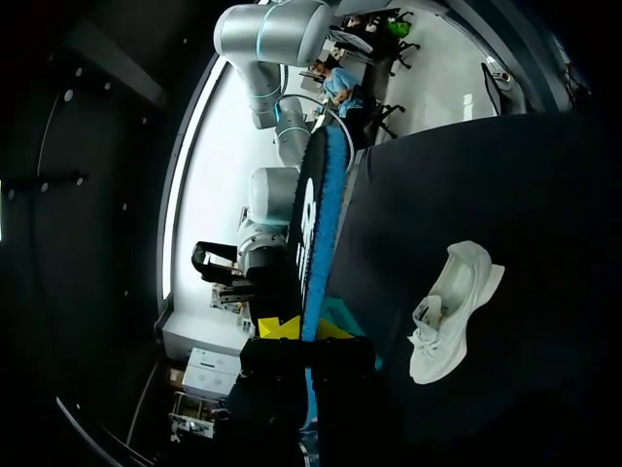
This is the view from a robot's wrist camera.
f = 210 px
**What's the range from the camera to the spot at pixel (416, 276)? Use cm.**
about 44.8 cm

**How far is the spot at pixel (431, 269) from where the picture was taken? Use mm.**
about 406 mm

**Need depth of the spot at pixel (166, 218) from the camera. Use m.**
about 2.349 m

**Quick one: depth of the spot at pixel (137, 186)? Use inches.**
about 85.7 in

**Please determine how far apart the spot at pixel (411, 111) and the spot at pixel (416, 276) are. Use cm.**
about 203.6 cm

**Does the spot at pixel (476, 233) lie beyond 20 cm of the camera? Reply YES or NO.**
YES

